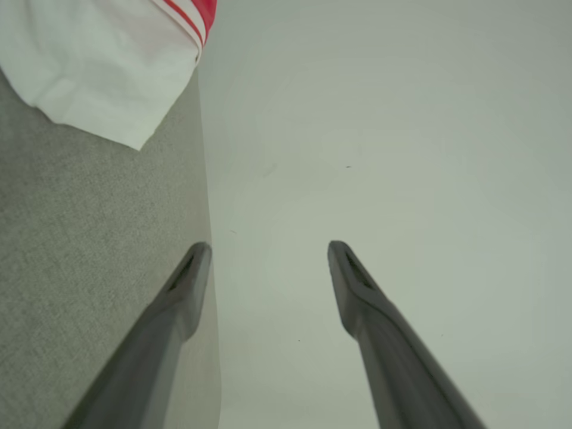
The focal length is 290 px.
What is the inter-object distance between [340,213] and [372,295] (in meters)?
0.589

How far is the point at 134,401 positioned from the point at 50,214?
0.351 feet

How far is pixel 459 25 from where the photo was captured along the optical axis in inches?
18.56

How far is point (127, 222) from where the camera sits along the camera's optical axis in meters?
0.181

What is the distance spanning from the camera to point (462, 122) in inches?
21.49

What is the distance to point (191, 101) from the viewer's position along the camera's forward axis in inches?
11.79

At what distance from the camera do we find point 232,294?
81.2 centimetres

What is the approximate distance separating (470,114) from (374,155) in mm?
175

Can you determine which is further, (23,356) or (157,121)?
(157,121)

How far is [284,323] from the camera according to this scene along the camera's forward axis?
85.4cm

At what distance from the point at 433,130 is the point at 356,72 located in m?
0.180

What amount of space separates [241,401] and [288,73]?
915 mm

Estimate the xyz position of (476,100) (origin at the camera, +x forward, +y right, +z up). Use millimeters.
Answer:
(526, 332, 198)

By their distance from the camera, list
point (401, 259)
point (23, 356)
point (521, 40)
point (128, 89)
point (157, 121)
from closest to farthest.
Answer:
1. point (23, 356)
2. point (128, 89)
3. point (157, 121)
4. point (521, 40)
5. point (401, 259)

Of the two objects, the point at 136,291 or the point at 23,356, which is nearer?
the point at 23,356

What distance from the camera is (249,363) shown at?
0.927 meters

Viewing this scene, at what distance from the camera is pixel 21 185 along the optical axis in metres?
0.105

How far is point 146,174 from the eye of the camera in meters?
0.200

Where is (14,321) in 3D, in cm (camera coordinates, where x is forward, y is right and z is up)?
(10.8, -11.0, -4.4)

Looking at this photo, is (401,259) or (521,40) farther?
(401,259)

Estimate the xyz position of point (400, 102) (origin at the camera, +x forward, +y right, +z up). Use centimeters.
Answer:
(54.0, 20.5, 20.3)

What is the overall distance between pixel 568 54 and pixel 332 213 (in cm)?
47.3

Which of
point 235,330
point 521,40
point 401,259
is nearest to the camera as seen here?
point 521,40
